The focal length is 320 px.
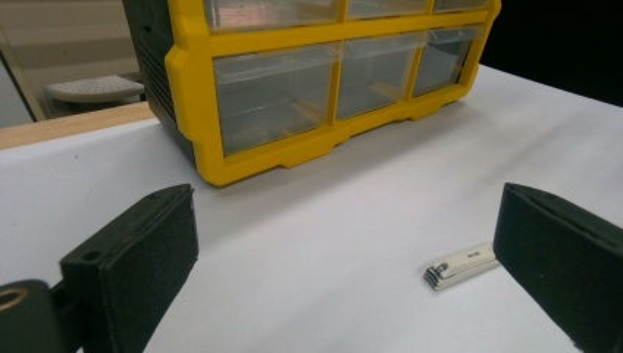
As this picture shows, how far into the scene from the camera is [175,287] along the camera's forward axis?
79 mm

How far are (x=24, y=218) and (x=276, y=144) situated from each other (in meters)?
0.194

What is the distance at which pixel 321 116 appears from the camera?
0.310 metres

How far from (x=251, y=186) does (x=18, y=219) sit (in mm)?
168

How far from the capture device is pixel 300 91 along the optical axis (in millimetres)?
279

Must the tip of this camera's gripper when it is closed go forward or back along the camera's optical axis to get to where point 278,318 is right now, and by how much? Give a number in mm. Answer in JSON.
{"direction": "forward", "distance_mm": 68}

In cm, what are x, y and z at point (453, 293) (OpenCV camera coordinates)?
(9.0, 7.4, 20.2)

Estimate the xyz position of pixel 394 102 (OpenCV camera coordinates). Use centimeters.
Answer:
(9.7, -8.8, 37.4)

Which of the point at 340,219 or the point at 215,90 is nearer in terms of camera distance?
the point at 215,90

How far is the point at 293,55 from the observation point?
0.243 metres

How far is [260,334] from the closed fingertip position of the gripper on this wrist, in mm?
105

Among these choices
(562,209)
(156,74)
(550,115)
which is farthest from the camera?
(550,115)

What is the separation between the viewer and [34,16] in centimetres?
93.7

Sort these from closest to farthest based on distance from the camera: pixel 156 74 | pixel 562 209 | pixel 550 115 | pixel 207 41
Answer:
pixel 562 209, pixel 207 41, pixel 156 74, pixel 550 115

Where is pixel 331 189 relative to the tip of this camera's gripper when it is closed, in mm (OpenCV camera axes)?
(7, 3, 166)

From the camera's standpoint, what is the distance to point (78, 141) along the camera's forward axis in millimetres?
312

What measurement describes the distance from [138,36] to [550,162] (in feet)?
1.377

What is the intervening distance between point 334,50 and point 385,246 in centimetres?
16.3

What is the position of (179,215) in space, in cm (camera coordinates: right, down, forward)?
(-3.3, 1.0, 8.0)

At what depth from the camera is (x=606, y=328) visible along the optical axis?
6.0cm

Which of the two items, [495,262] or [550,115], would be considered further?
[550,115]

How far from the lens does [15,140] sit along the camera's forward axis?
31.4 centimetres

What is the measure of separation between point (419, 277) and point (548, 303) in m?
0.145

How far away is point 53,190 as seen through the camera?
0.254 meters

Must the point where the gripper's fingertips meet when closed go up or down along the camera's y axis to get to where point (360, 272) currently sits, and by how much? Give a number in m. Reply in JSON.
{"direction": "down", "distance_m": 0.056}

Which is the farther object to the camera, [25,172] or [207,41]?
[25,172]

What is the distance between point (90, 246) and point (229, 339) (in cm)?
13.2
